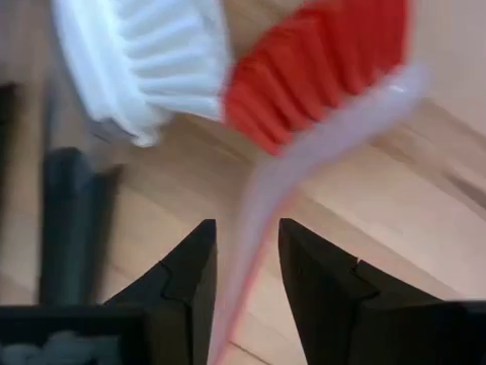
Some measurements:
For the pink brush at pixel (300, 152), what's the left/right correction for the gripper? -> Around 0.020 m to the right.
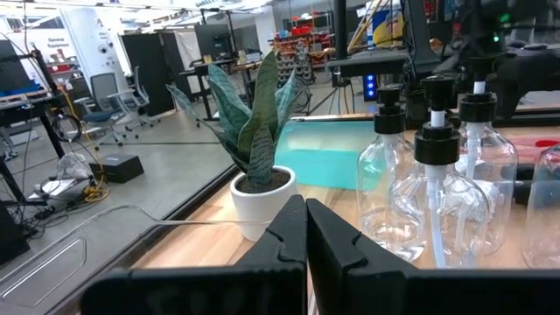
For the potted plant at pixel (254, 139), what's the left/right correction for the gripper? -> Around 0.048 m to the left.
